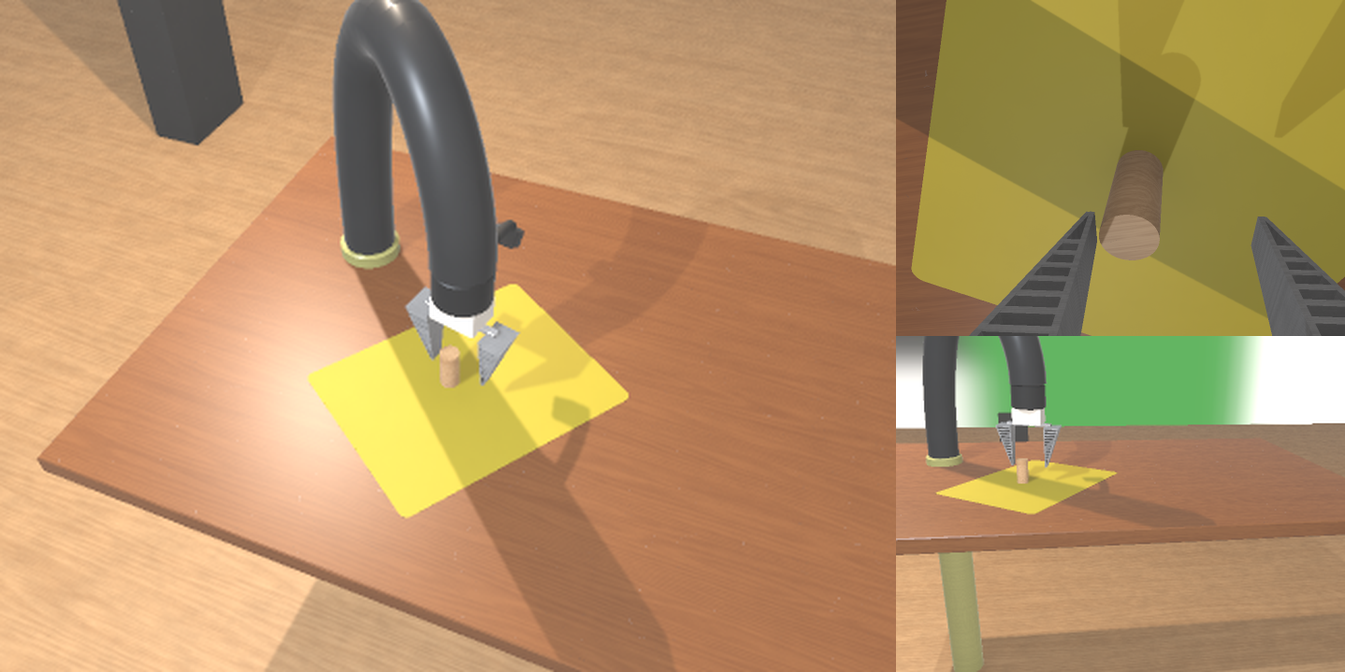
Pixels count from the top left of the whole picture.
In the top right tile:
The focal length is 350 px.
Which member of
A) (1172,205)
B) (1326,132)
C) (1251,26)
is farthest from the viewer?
(1172,205)

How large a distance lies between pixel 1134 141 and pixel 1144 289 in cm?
11.6

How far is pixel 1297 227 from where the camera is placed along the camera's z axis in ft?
0.66

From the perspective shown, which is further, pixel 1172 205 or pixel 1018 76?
pixel 1172 205

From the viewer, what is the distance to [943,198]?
8.77 inches

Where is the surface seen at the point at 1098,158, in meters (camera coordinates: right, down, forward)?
(-0.012, -0.005, 0.194)

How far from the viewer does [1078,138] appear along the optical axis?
18.9 centimetres

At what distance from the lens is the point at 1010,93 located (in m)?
0.18

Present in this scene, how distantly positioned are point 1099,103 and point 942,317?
22.9 centimetres

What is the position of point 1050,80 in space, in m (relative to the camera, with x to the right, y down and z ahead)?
(-0.034, -0.042, 0.174)

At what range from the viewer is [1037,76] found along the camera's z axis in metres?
0.17

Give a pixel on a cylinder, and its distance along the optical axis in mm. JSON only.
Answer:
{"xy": [1134, 207], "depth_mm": 146}

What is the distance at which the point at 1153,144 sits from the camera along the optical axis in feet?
0.61

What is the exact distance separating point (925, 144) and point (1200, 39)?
157mm

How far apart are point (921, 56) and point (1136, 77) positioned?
104 millimetres

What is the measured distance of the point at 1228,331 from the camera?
259mm

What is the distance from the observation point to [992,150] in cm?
20.0

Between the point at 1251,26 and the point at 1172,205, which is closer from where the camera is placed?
the point at 1251,26
